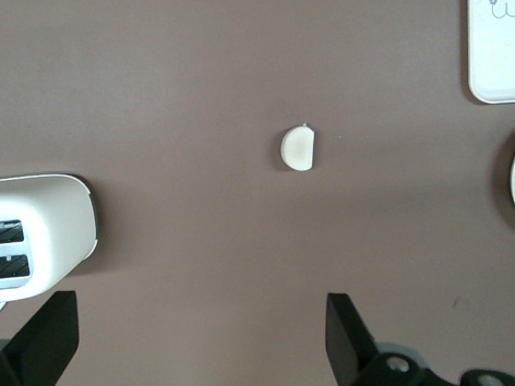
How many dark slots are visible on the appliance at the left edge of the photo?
Two.
From the camera, how far is the thing at column 298, row 148, in centimeters? Number only.
58.9
How wide should I open the fingers to get around the thing at column 298, row 148, in centimeters? Number only.
4.7
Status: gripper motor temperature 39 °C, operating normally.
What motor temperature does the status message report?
The status message reports a gripper motor temperature of 39 °C.
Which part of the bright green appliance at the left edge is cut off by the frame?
The appliance is white, not green; its left part is cut off.
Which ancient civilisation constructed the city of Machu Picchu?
The Inca civilisation, although it dates from the fifteenth century rather than antiquity.
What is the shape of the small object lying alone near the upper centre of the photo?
It is roughly a half-oval, with a curved left side and a nearly straight right side.
